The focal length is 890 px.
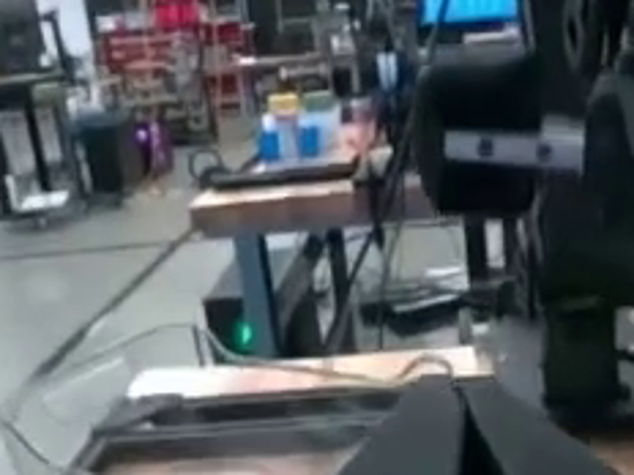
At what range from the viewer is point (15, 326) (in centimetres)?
425.2

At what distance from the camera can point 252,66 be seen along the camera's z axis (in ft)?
18.706

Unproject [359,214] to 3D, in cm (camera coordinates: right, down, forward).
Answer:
(8.7, -4.5, 175.5)

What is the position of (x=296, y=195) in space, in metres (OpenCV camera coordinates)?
(-0.037, -0.082, 1.756)

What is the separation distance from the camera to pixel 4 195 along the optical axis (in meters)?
5.849

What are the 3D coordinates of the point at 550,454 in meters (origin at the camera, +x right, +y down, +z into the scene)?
(0.022, 0.020, 0.081)

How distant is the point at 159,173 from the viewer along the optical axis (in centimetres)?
596.3

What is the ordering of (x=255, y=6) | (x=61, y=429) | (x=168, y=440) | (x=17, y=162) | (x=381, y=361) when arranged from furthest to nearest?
(x=17, y=162), (x=255, y=6), (x=381, y=361), (x=168, y=440), (x=61, y=429)

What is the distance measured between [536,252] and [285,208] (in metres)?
1.188

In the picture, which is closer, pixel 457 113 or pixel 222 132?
pixel 457 113

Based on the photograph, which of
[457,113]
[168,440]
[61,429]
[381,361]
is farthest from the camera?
[381,361]

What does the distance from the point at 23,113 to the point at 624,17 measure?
5.994 metres

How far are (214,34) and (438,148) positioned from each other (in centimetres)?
556.0

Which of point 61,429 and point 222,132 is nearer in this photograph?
point 61,429

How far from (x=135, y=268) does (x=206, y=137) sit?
4.295 ft

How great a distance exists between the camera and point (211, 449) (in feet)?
2.257

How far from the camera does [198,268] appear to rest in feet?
15.290

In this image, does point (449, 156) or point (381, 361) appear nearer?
point (449, 156)

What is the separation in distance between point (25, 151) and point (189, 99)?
1.211 m

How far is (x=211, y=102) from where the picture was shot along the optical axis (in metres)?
5.790

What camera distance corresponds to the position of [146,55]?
5.759 meters

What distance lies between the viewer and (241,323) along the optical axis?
2054mm

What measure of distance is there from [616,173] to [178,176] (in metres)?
5.787
